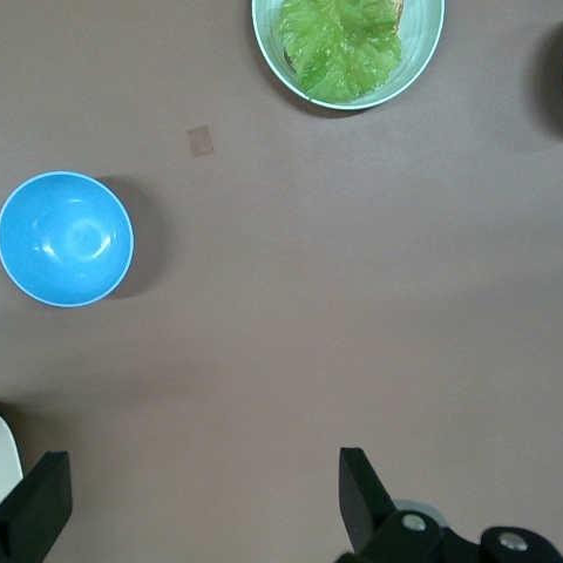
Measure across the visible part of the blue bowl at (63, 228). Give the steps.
Physical size ~ 13.6 cm
Edge pixels: (65, 171), (65, 306)
Size in the image = 306 - 171 = 135 px
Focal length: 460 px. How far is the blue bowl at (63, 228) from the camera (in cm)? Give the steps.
Depth = focal length * physical size / size in the image = 460 * 13.6 / 135 = 46.3 cm
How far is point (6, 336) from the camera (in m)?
0.52
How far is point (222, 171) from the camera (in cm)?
50.2
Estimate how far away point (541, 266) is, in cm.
53.6
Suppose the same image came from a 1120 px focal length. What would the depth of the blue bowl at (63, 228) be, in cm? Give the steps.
Depth = focal length * physical size / size in the image = 1120 * 13.6 / 135 = 112.8 cm
